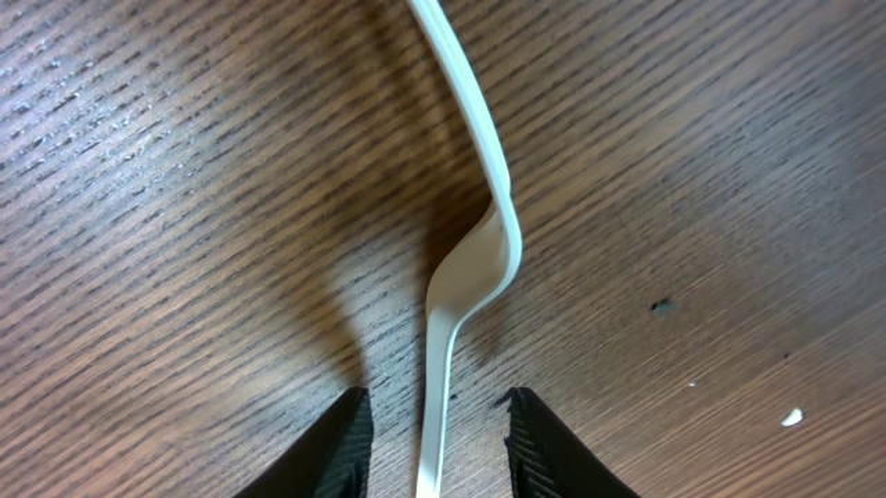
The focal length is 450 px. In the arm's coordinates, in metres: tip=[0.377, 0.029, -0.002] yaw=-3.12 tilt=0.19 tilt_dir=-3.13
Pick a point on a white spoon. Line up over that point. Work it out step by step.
White spoon: pixel (475, 271)
Spot straight below the gripper: (430, 373)
Error right in the image ≈ 0.010 m
Error up in the image ≈ 0.026 m
Image right, in the arm's axes = (cos(yaw), sin(yaw)) = (cos(-3.12), sin(-3.12)) = (-1.000, -0.022)
Image up, in the arm's axes = (-sin(yaw), cos(yaw)) = (0.022, -1.000)
Move = error right * image right + error up * image up = 0.010 * (-1.000, -0.022) + 0.026 * (0.022, -1.000) = (-0.009, -0.026) m
Goal = tip + move = (0.377, 0.029) + (-0.009, -0.026) = (0.368, 0.003) m
Length of the move = sqrt((-0.009)^2 + (-0.026)^2) = 0.028 m
Lined up before the move (within 0.02 m)? 0.028 >= 0.02, so no
